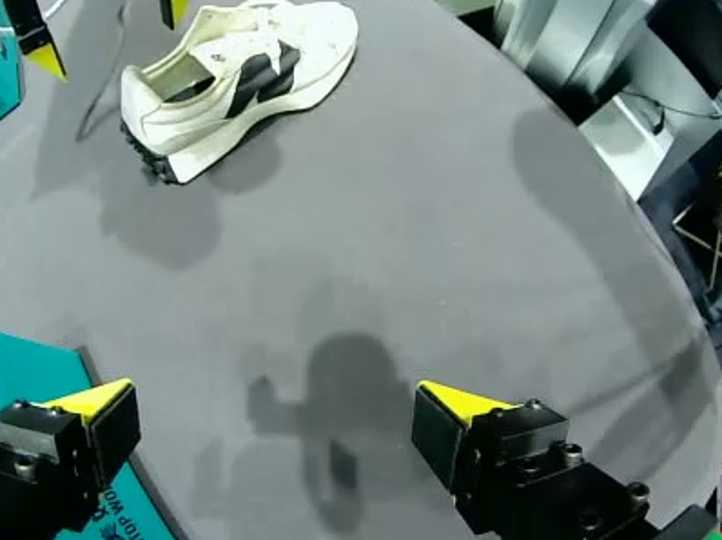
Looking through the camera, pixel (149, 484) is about 25 cm away.
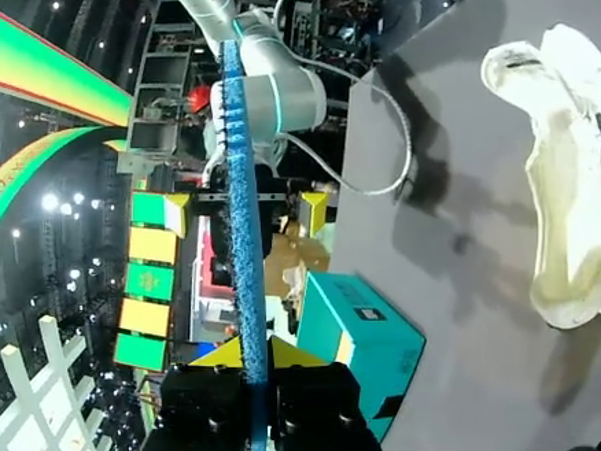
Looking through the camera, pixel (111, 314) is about 604 cm away.
